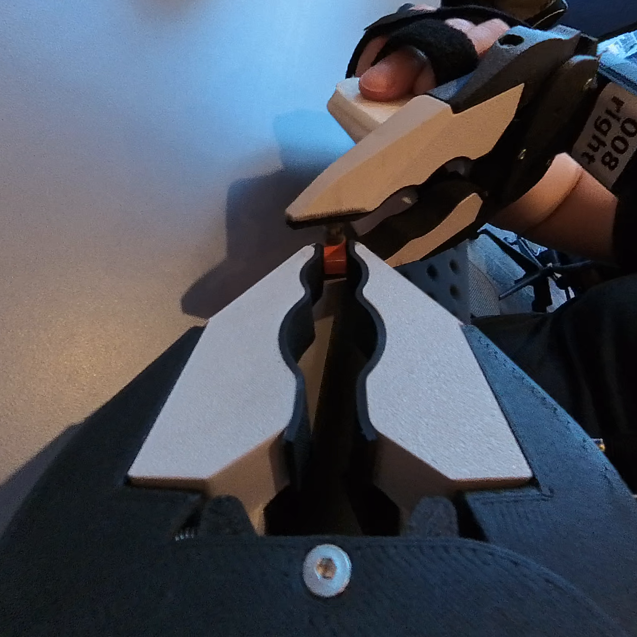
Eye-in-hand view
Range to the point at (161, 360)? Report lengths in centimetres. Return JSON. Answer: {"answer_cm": 9}
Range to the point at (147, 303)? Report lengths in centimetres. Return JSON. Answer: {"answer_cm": 15}
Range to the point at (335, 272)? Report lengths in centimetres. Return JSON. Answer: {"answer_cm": 14}
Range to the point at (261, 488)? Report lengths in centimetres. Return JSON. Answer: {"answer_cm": 7}
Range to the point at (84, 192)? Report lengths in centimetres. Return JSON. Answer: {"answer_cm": 15}
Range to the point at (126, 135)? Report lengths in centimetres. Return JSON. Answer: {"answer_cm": 17}
